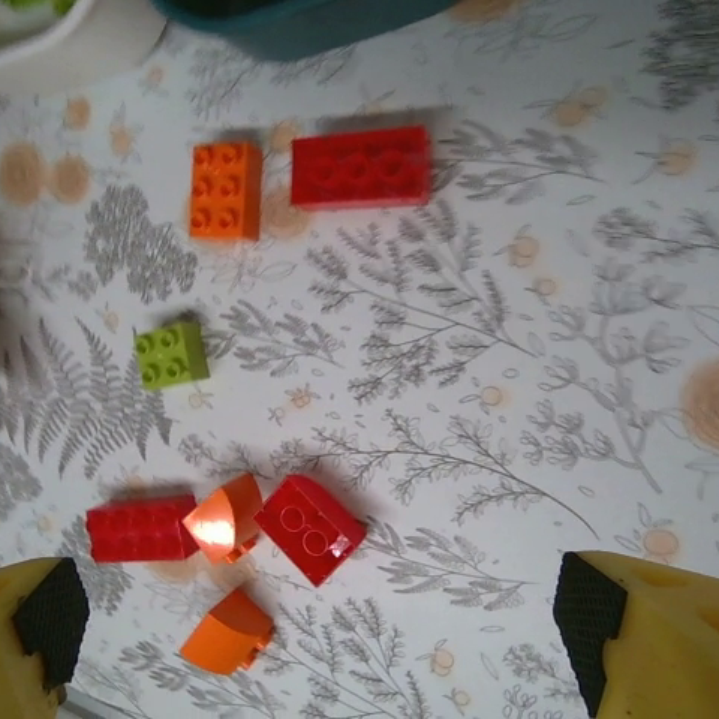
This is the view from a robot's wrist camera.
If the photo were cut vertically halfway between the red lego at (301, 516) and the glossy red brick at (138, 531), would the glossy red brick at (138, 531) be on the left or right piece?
left
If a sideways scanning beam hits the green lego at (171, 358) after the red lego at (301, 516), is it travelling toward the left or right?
left
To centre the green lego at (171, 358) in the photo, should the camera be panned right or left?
left
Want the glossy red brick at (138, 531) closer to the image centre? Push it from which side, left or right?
left
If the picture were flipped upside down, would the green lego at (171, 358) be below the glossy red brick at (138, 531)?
yes
